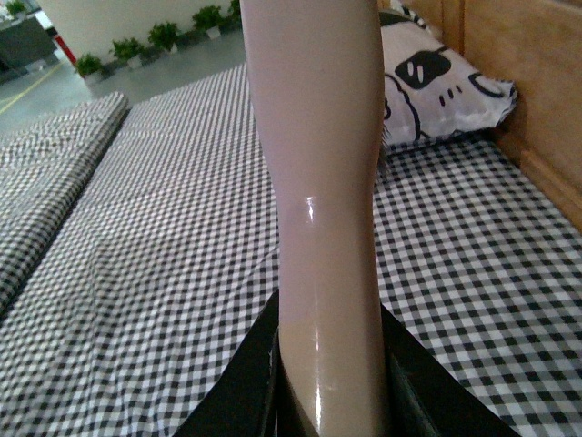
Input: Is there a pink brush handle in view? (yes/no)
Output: Yes.
